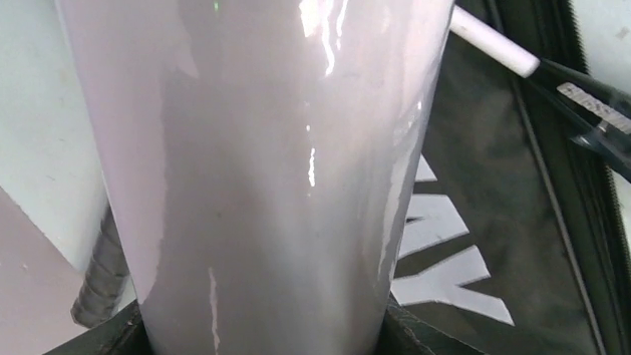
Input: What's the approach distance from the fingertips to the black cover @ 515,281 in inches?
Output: Around 1.2 in to go.
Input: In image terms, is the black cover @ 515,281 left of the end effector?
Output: No
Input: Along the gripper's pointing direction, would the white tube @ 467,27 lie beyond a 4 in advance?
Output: No
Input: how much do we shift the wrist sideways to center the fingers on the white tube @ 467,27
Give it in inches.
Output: 2.7 in to the right, more or less.
